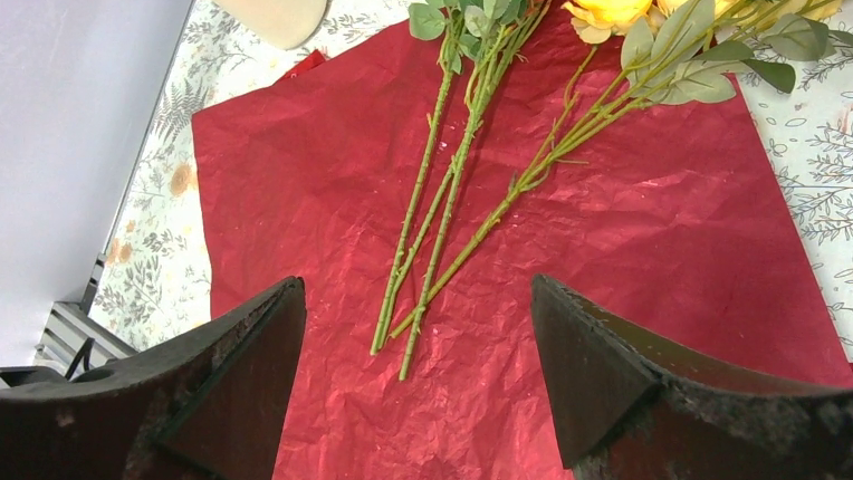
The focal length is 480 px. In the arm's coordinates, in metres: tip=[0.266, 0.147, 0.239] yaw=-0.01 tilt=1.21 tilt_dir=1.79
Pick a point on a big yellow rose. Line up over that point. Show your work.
Big yellow rose: at (611, 5)
Going straight down, the gripper lands at: (588, 326)
Error right in the picture ≈ 0.046 m
Error up in the picture ≈ 0.224 m
Picture right, in the arm's axes = (cos(yaw), sin(yaw)) = (cos(-0.01), sin(-0.01)) = (1.000, -0.010)
Picture up, in the arm's axes = (-sin(yaw), cos(yaw)) = (0.010, 1.000)
Move = error right · picture right + error up · picture up = 0.046 · (1.000, -0.010) + 0.224 · (0.010, 1.000) = (0.048, 0.224) m
New position = tip + move = (0.266, 0.147) + (0.048, 0.224) = (0.314, 0.371) m
Length of the move = √(0.048² + 0.224²) = 0.229 m
Lined up to begin with (within 0.02 m)? 0.229 ≥ 0.02, so no
